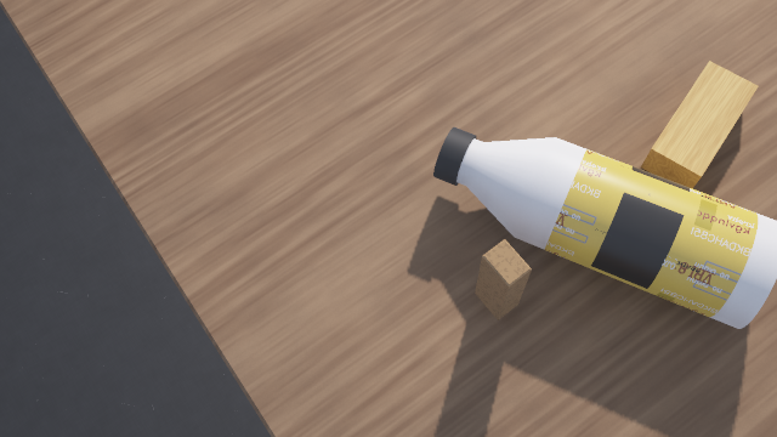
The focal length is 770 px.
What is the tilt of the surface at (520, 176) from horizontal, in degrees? around 31 deg
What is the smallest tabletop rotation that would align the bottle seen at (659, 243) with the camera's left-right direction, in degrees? around 25 deg
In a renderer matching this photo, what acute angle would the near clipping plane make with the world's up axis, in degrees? around 67 deg
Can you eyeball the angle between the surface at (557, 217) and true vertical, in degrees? around 44 deg
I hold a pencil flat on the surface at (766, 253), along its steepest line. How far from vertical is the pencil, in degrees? around 88 deg
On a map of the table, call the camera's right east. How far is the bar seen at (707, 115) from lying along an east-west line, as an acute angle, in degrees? around 54 deg
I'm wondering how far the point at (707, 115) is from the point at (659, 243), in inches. around 4 inches
